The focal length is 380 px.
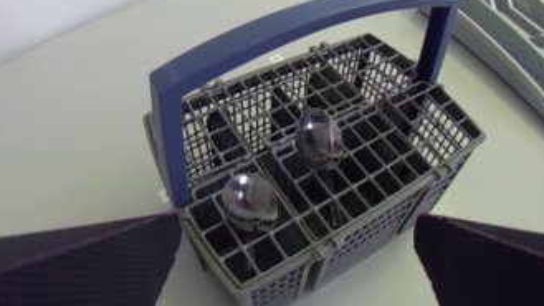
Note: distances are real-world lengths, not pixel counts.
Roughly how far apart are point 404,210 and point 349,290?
91mm

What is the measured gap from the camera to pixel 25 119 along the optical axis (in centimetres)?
41.4

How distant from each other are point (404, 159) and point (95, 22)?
21.10 inches

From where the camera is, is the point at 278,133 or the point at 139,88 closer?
the point at 278,133

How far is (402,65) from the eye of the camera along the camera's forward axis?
308 mm

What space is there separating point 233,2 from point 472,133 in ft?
1.460

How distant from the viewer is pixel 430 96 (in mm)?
278

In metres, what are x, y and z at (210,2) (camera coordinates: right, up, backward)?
(-0.103, 0.245, -0.575)

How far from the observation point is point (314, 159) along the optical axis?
0.740ft

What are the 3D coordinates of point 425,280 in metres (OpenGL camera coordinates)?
(0.137, -0.118, -0.307)

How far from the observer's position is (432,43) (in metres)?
0.259

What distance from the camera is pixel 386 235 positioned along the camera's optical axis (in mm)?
293

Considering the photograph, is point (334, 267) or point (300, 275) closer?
point (300, 275)

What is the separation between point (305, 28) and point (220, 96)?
12.5 cm

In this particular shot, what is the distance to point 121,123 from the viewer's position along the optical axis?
415 mm

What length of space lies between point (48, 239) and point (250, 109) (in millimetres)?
239

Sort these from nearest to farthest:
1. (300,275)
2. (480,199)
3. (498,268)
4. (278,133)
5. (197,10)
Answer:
(498,268) → (300,275) → (278,133) → (480,199) → (197,10)

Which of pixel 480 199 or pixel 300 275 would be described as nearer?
pixel 300 275

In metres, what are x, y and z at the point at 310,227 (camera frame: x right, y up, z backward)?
(0.022, -0.044, -0.217)

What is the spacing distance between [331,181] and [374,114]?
64mm

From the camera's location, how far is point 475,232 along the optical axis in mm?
78

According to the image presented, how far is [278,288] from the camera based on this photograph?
22.4cm

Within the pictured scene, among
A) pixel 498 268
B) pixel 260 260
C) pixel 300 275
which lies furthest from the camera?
pixel 300 275
